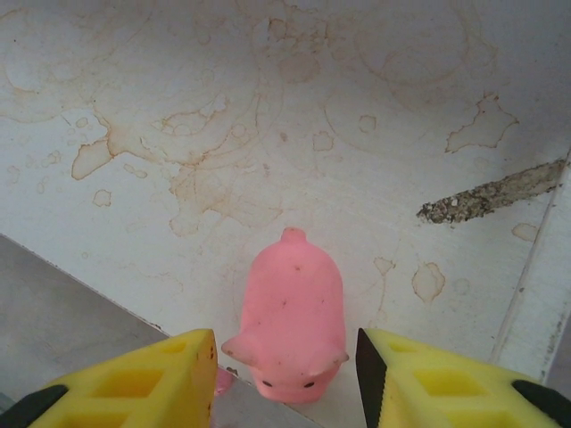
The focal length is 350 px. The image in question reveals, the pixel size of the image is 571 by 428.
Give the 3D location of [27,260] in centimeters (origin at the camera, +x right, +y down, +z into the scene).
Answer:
(-38.1, 6.8, 52.0)

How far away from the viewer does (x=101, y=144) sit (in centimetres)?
14.6

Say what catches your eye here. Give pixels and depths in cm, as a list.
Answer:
- pig [290, 325]: 9.1 cm

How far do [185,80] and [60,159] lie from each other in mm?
63

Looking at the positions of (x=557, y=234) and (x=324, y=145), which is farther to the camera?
(x=324, y=145)

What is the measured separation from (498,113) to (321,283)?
0.290ft

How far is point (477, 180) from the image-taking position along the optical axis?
118mm

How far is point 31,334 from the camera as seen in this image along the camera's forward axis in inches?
19.40

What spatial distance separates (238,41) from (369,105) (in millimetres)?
62

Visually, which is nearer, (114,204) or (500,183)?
(500,183)

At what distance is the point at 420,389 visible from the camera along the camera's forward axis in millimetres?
61

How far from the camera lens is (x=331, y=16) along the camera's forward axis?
141 mm

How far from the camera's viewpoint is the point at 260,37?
0.473 feet

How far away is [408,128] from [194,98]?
0.085 metres

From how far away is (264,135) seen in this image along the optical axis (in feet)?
0.440

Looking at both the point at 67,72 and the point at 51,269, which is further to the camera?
the point at 51,269

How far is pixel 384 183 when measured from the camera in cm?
12.3

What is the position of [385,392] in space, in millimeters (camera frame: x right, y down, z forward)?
(21, 36, 70)
